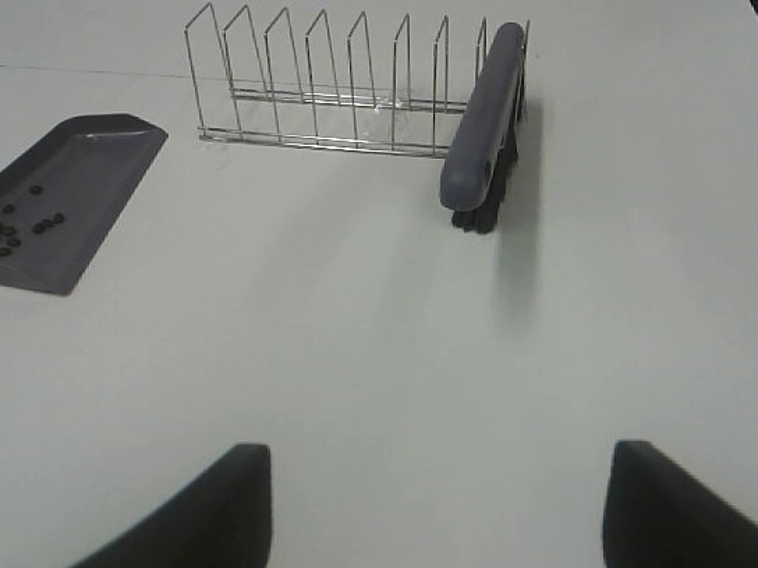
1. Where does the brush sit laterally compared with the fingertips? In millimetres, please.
42 millimeters right
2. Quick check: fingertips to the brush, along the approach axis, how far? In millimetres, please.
403 millimeters
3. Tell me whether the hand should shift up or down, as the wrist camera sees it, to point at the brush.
up
